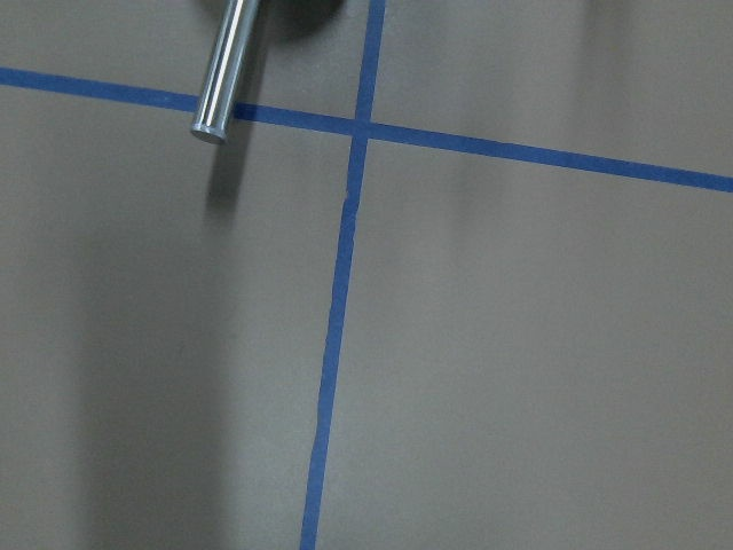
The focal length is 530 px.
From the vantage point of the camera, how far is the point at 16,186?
1.019ft

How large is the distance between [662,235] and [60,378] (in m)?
0.394

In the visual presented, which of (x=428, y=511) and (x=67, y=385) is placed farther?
(x=428, y=511)

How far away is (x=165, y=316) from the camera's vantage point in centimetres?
32.4

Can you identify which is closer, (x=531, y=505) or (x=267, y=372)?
(x=267, y=372)

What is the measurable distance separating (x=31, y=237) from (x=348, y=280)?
0.623 feet

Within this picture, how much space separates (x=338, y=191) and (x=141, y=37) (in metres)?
0.147

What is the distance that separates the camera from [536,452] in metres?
0.353

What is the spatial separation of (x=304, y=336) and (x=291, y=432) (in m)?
0.062

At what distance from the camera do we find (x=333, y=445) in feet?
1.112

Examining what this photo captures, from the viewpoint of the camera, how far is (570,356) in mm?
351

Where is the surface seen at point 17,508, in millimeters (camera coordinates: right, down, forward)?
(-214, 143, 321)

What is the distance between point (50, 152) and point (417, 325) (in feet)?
0.800

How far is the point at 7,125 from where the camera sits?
1.010ft

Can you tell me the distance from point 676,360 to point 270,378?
0.271 metres

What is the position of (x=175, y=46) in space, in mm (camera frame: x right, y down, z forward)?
(-114, -135, 315)

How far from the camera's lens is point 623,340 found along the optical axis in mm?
354

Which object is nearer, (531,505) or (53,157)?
(53,157)

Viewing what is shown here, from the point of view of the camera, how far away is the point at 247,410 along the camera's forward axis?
0.332 m

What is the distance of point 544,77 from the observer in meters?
0.339

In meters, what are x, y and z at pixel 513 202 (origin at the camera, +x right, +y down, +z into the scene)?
(0.094, -0.046, 0.341)
